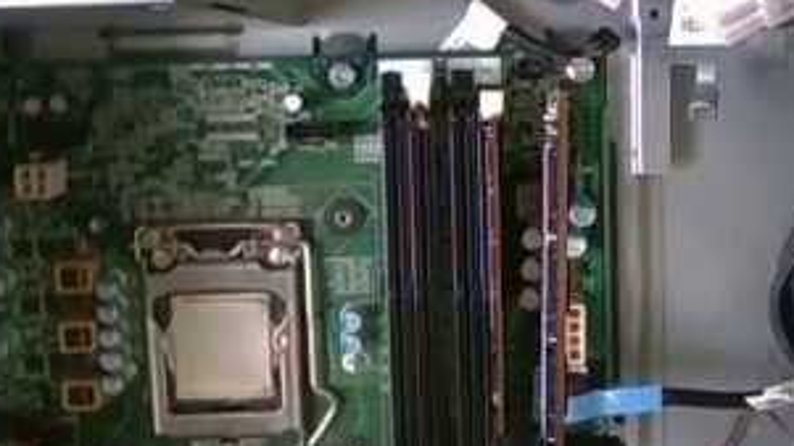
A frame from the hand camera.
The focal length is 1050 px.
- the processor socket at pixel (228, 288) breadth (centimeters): 5
